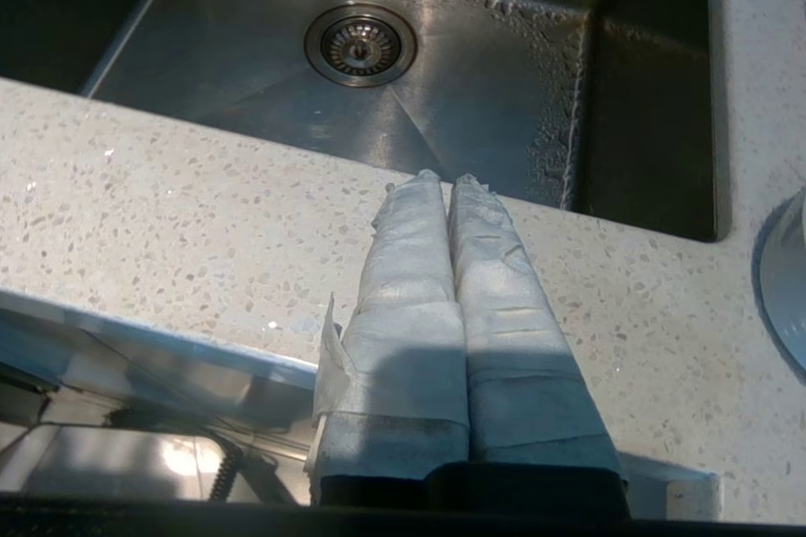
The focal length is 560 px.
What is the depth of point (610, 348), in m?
0.220
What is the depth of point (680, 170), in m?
0.314
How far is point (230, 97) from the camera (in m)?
0.555
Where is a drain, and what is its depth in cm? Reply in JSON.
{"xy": [361, 42], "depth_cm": 59.3}
